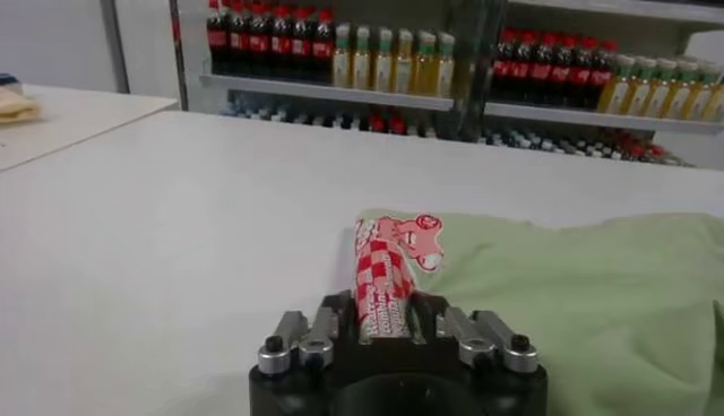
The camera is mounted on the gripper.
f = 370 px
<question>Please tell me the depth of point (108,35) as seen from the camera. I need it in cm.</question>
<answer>186.2 cm.</answer>
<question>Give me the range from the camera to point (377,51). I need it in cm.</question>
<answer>129.4 cm.</answer>
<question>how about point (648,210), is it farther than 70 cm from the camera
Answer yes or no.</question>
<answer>No.</answer>
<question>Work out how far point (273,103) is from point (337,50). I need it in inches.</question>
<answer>17.1 in.</answer>
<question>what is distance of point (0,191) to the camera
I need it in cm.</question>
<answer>30.2 cm.</answer>
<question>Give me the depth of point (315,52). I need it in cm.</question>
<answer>128.2 cm.</answer>
